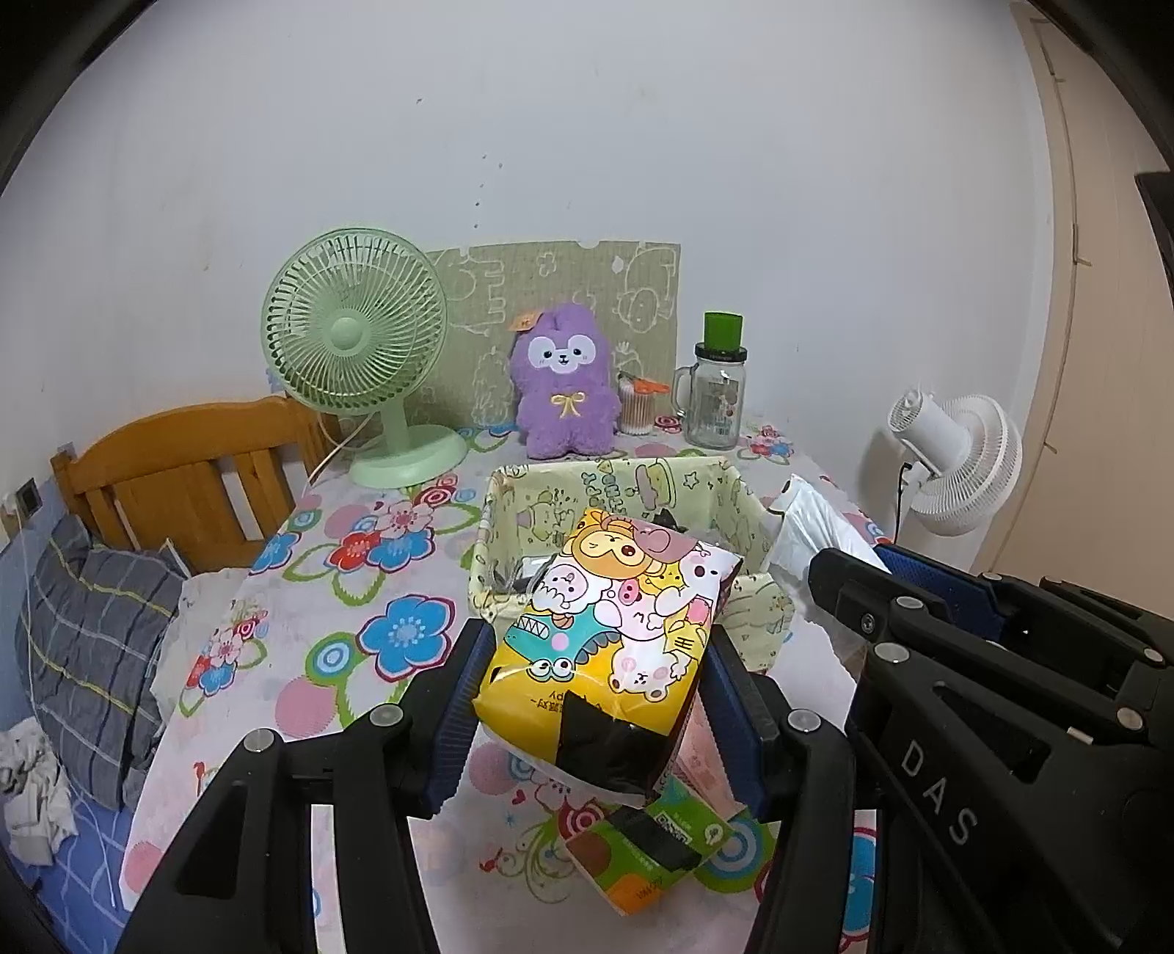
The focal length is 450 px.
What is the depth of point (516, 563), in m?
0.365
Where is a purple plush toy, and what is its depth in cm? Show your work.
Pixel: (560, 365)
Opposite edges: (517, 387), (610, 376)
Span in the image = sqrt((610 - 517)**2 + (387 - 376)**2) = 94 px
Physical span ~ 12.5 cm
Depth = focal length * physical span / span in the image = 450 * 12.5 / 94 = 59.8 cm
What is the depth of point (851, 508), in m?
0.481
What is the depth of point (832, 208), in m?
0.554
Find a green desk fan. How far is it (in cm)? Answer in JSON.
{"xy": [356, 316], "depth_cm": 38.1}
